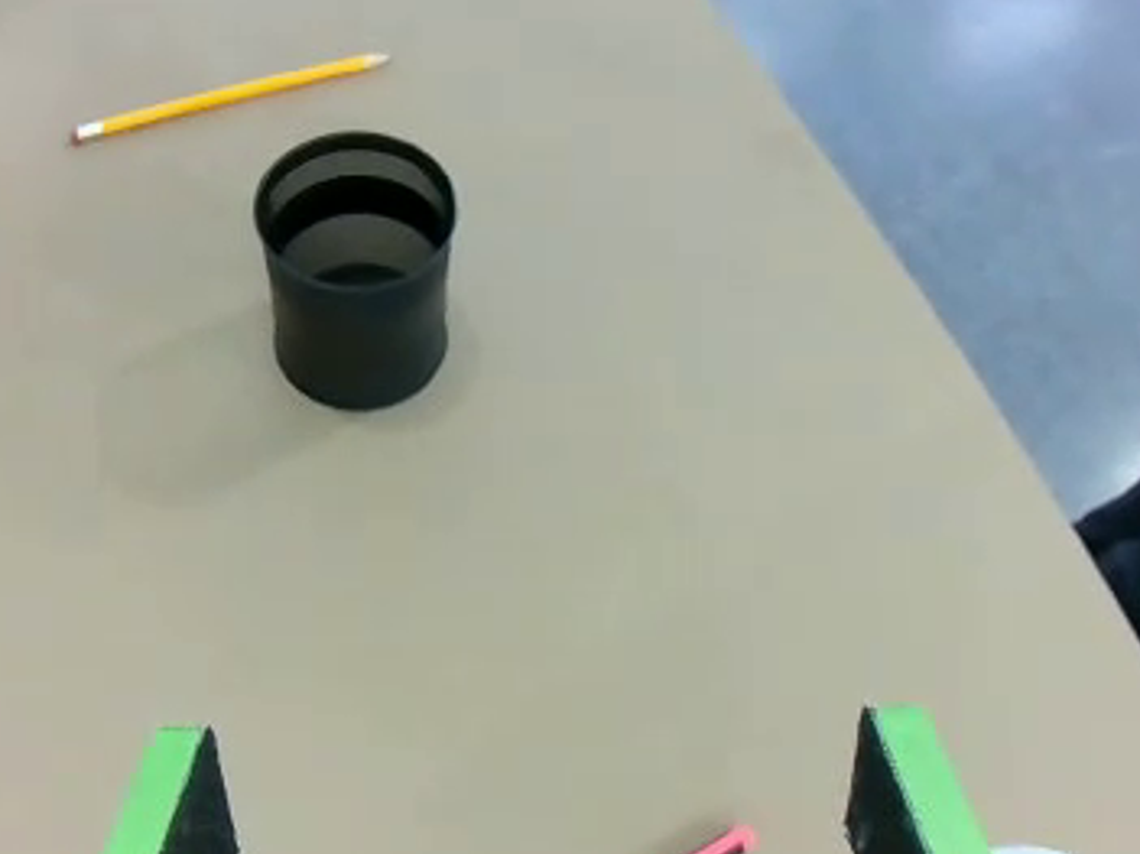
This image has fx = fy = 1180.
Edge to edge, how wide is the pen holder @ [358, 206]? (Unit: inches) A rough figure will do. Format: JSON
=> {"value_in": 3}
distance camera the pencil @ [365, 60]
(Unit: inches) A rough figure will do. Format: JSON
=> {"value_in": 25}
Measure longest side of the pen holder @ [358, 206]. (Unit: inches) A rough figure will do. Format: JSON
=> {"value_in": 5}
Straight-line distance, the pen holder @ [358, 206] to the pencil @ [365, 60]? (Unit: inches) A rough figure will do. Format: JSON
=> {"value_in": 6}
